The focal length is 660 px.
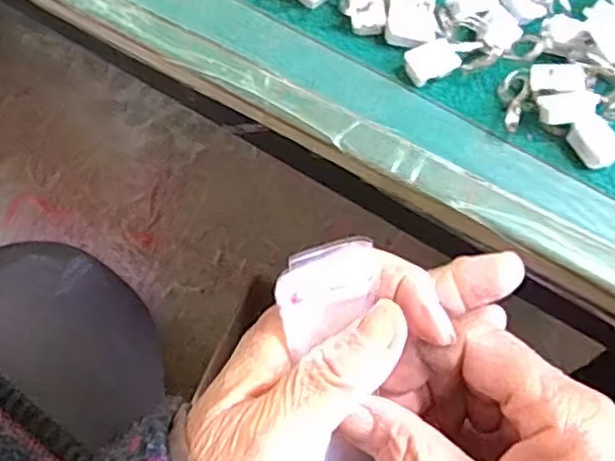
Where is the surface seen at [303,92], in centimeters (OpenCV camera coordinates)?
(-0.3, -7.9, 37.4)

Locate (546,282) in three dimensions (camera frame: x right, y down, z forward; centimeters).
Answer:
(12.6, 2.7, 35.8)

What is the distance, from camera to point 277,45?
1.266ft

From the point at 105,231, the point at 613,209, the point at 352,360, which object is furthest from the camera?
the point at 105,231

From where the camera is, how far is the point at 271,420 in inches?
8.01

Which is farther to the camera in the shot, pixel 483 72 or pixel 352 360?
pixel 483 72

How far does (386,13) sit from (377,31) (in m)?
0.012

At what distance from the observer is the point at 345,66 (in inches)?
15.15

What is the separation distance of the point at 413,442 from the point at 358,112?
0.198 metres

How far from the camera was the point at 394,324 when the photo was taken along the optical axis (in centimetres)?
21.6

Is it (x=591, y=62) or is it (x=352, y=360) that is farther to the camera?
(x=591, y=62)

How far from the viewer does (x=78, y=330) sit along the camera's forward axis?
0.408m

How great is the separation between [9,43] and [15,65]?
0.112ft

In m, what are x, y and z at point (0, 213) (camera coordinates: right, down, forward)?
(-0.447, -0.025, 0.951)

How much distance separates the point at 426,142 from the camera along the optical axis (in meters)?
0.365

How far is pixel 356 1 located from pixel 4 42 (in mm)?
783

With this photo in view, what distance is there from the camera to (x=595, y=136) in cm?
35.2

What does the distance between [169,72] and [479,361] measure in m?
0.255

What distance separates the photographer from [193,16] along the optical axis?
389 millimetres

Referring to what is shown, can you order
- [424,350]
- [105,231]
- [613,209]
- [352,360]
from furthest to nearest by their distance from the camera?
1. [105,231]
2. [613,209]
3. [424,350]
4. [352,360]

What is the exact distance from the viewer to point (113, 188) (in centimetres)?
96.3

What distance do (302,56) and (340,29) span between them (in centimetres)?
3.2

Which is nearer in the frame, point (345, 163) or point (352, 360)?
point (352, 360)
